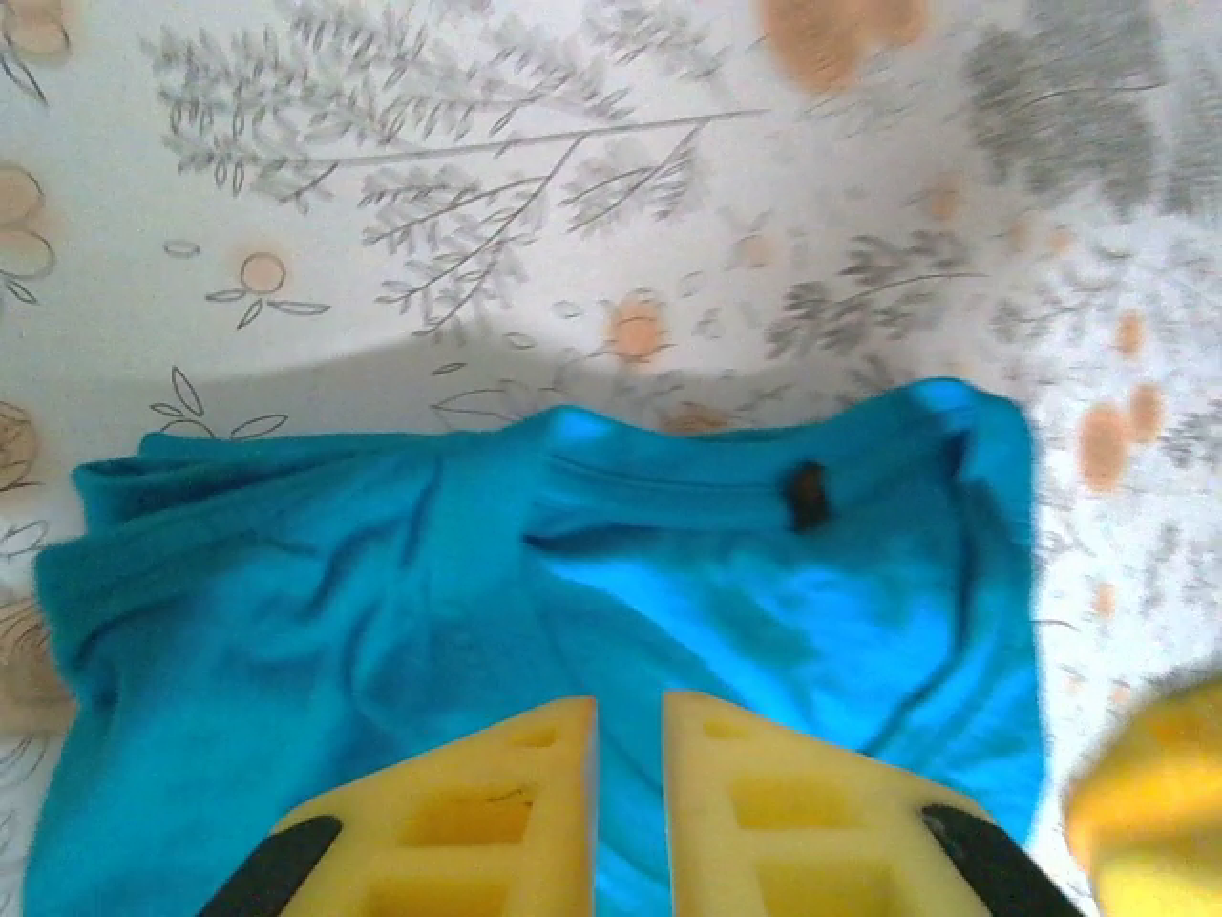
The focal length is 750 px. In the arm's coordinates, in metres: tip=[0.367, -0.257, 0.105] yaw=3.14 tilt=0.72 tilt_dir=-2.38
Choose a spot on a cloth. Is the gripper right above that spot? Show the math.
Cloth: at (287, 616)
Going straight down, the gripper lands at: (461, 641)
Error right in the image ~ -0.032 m
Error up in the image ~ 0.008 m
Image right, in the arm's axes = (cos(yaw), sin(yaw)) = (cos(3.14), sin(3.14)) = (-1.000, 0.002)
Image up, in the arm's axes = (-sin(yaw), cos(yaw)) = (-0.002, -1.000)
Move = error right * image right + error up * image up = -0.032 * (-1.000, 0.002) + 0.008 * (-0.002, -1.000) = (0.032, -0.008) m
Target = tip + move = (0.367, -0.257) + (0.032, -0.008) = (0.399, -0.265) m
Distance to move = sqrt(0.032**2 + (-0.008)**2) = 0.033 m
Lined up (within 0.02 m)? 0.033 >= 0.02, so no
